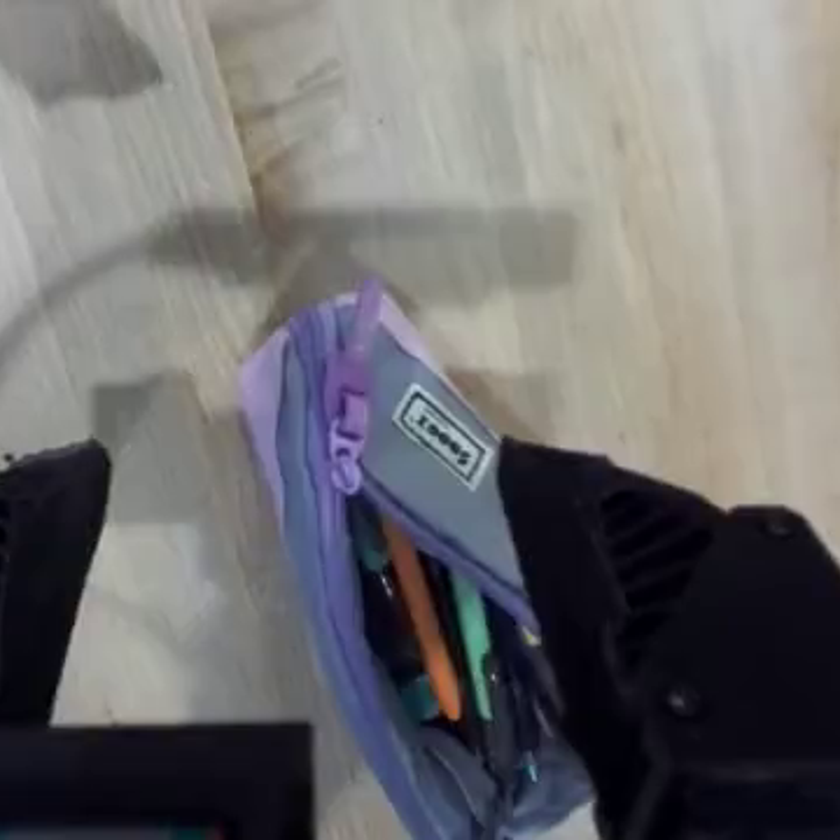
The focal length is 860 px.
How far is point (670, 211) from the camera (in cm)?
34.4
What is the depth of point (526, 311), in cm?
34.9
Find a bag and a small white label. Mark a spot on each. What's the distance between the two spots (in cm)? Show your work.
Bag: at (374, 446), depth ≈ 28.1 cm
Small white label: at (425, 421), depth ≈ 30.1 cm
Difference in the image plane ≈ 2.1 cm
Depth difference = 30.1 − 28.1 = 2.0 cm
Total distance = √(difference in the image plane² + depth difference²) = √(2.1² + 2.0²) = 2.9 cm
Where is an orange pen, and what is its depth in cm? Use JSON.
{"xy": [437, 677], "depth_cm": 33.7}
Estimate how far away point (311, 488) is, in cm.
27.5
